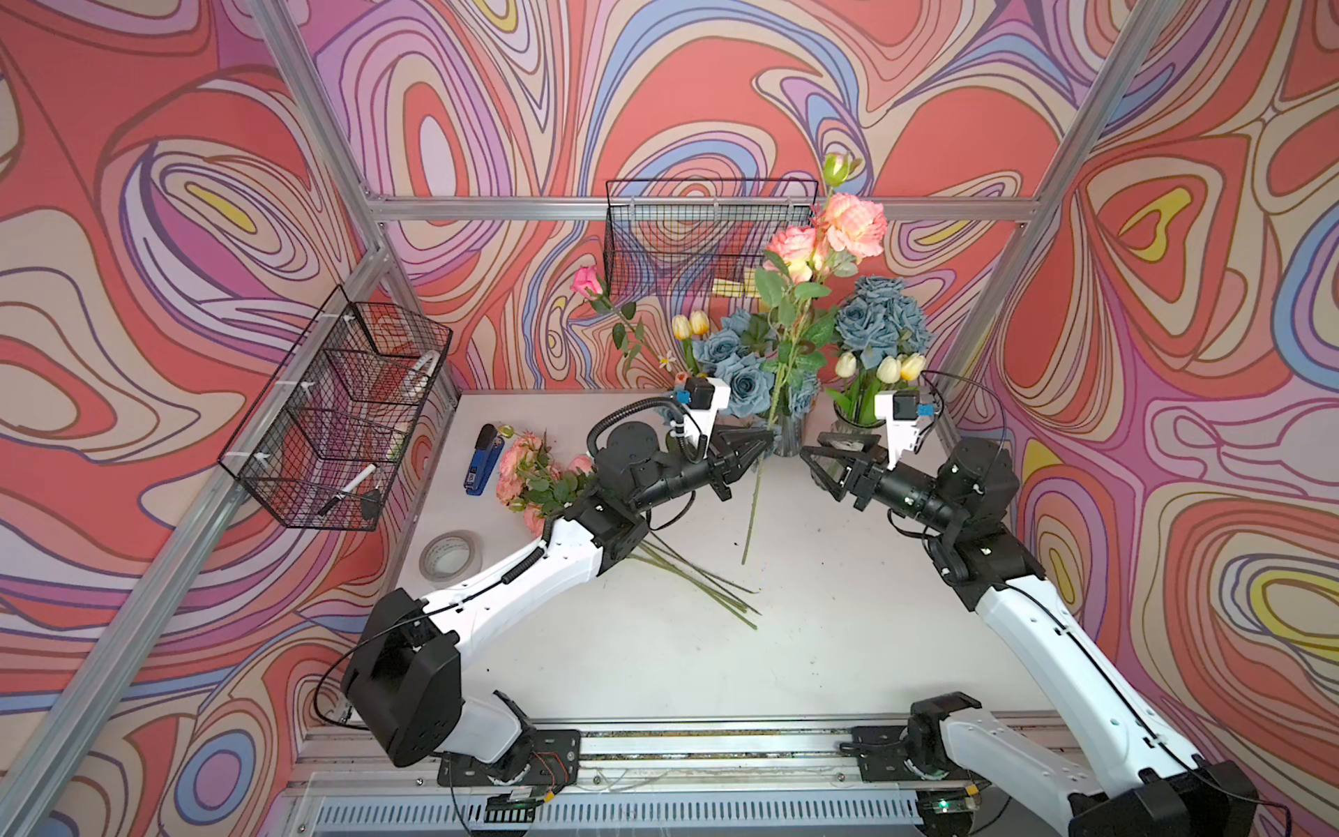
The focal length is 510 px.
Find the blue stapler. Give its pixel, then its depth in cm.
(489, 445), 108.2 cm
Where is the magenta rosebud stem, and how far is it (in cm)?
(586, 280), 83.4 cm
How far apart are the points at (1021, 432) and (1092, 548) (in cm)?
25.3
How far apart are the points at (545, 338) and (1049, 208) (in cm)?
100.0
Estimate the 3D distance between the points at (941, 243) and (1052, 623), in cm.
76.7
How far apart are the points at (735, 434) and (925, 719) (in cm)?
45.5
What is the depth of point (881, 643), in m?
0.865
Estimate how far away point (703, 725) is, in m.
0.785
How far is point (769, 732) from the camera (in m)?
0.780
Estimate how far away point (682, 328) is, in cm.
91.3
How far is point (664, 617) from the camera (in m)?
0.888
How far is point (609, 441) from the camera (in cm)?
56.0
